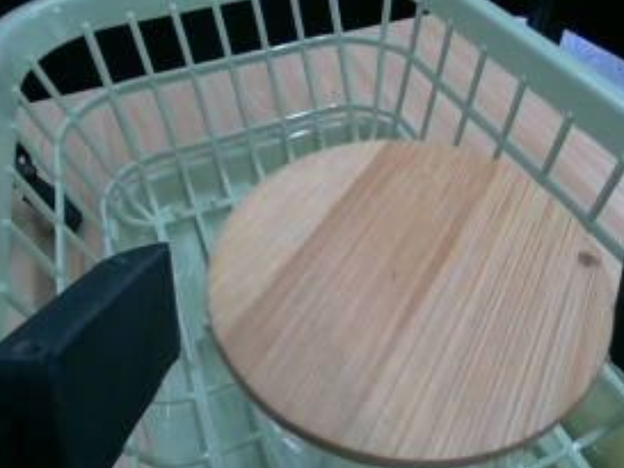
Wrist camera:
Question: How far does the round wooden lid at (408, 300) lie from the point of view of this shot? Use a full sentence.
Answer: Measured from the camera, the round wooden lid at (408, 300) is 7.9 centimeters away.

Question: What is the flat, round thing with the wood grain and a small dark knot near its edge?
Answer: A round wooden lid or board

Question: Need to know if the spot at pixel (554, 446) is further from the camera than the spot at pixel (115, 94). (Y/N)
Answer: N

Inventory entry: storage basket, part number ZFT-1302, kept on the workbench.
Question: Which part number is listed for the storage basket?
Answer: ZFT-1302

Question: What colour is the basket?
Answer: The basket is pale green.

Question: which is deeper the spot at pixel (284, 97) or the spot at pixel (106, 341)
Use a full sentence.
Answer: Of the spot at pixel (284, 97) and the spot at pixel (106, 341), the more distant from the viewpoint is the spot at pixel (284, 97).

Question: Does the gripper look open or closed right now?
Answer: It looks open, though only one finger is clearly visible, at the left.

